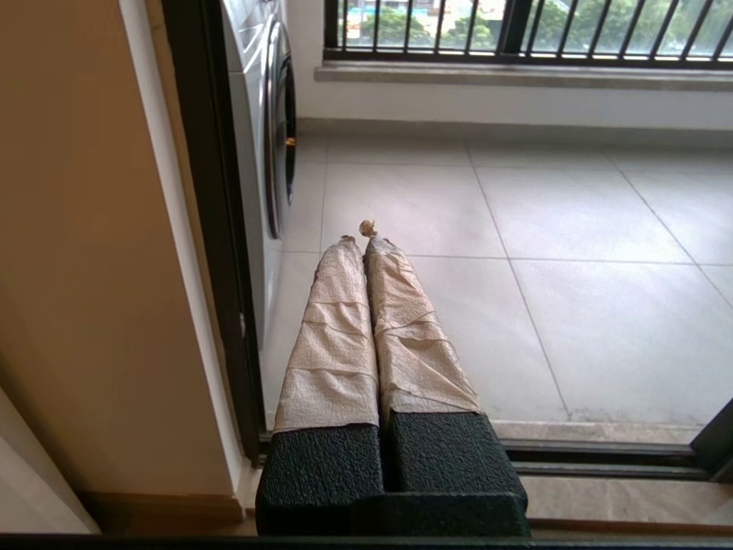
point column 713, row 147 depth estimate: 207 cm
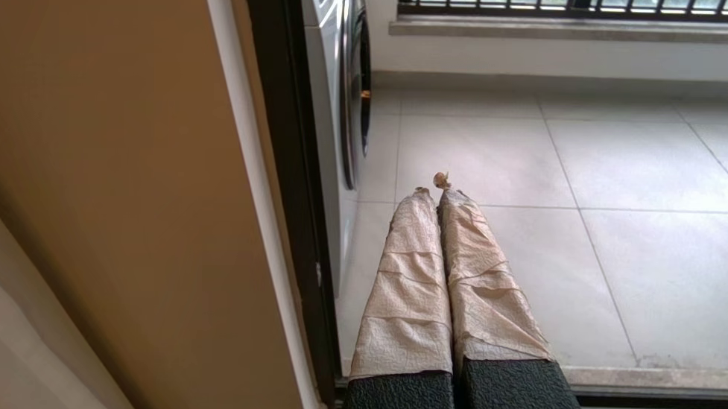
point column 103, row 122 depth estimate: 45 cm
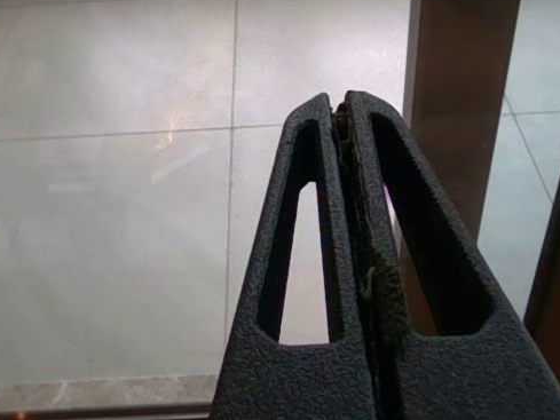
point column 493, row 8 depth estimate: 55 cm
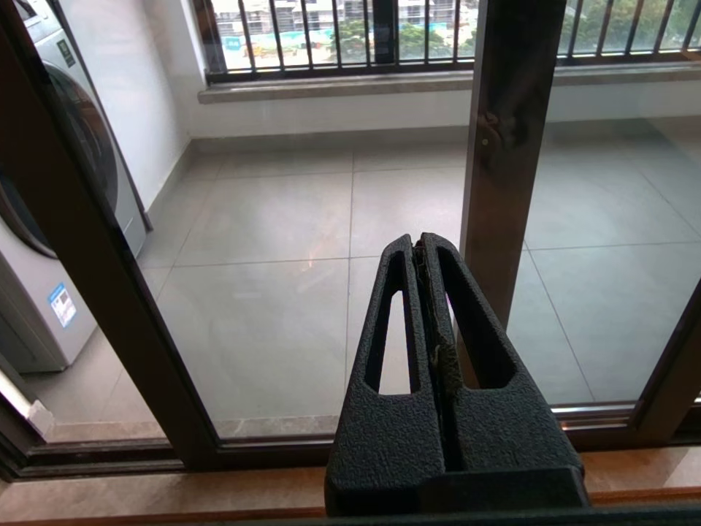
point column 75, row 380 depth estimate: 132 cm
